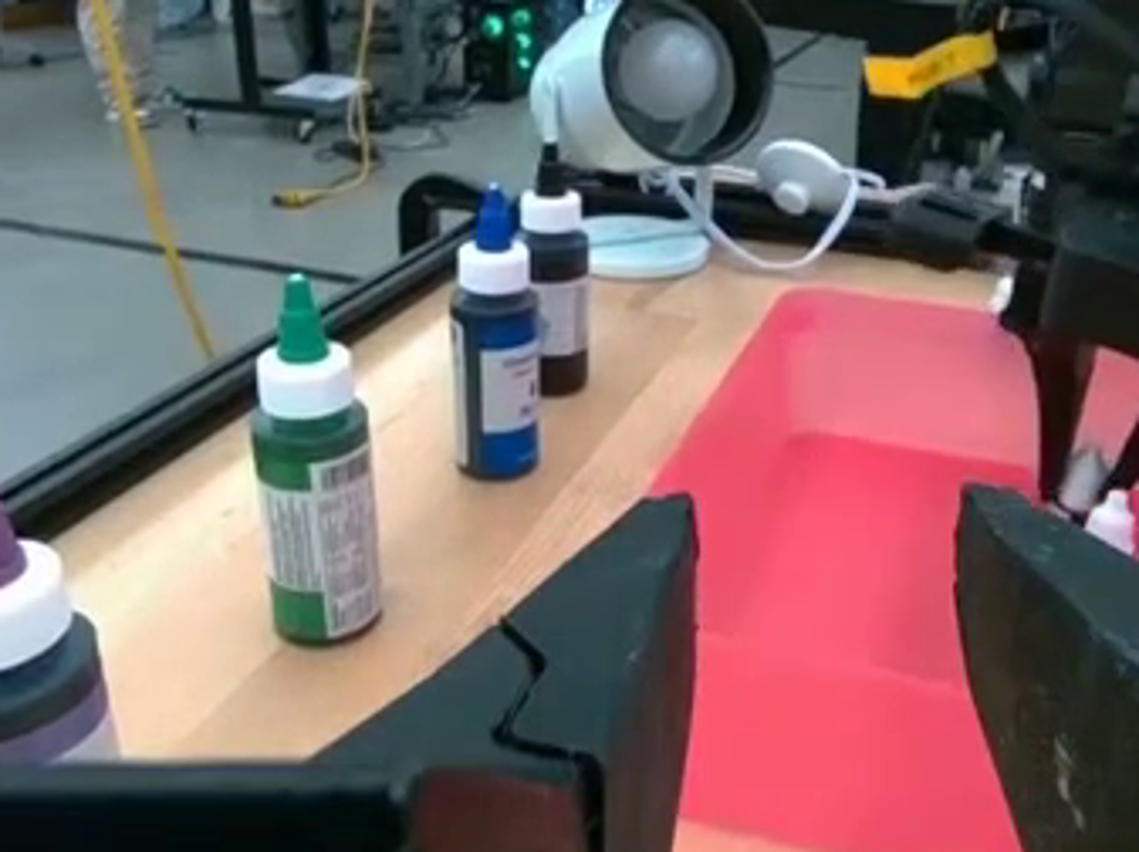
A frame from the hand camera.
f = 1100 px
### Pulling the green-capped bottle at (312, 417) toward the side edge of the photo it's closest to: right or left?
left

### If the green-capped bottle at (312, 417) were nudged toward the picture's centre line, which way would it travel, left or right?
right

